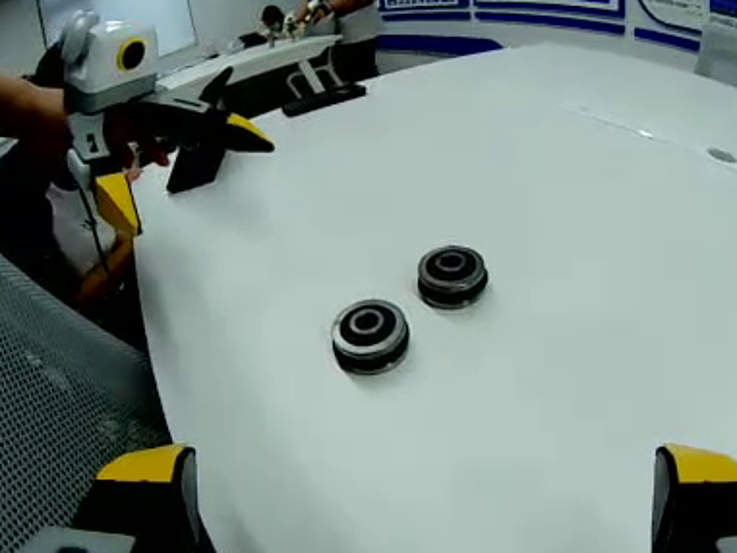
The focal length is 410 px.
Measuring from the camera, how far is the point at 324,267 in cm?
30.3

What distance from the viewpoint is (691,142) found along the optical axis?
38.1 cm

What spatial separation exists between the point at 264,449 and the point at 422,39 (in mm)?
3565

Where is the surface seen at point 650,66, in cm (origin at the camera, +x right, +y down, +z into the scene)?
(69.4, -53.3, 75.0)

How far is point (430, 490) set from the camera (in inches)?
6.34

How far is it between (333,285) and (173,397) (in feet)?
0.438

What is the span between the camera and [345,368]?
0.731 ft

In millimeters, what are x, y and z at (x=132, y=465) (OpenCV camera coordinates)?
(-66, 51, 90)

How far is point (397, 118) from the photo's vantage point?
0.553 m

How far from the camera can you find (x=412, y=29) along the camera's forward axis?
3.078 meters

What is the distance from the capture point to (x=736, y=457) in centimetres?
12.2

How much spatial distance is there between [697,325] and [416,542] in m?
0.201

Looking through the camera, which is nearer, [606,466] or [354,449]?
[606,466]

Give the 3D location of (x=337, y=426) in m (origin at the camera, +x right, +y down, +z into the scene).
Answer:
(-0.017, 0.075, 0.197)

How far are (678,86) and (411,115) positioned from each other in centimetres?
59.4

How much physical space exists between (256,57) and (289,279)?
205.5 cm

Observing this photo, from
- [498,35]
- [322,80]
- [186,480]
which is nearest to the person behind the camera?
[186,480]

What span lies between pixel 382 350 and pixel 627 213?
9.43 inches

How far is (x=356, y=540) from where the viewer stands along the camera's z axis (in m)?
0.148

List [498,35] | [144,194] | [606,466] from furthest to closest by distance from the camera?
[498,35] > [144,194] > [606,466]

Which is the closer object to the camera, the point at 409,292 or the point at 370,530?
the point at 370,530

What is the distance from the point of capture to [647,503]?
0.414 ft
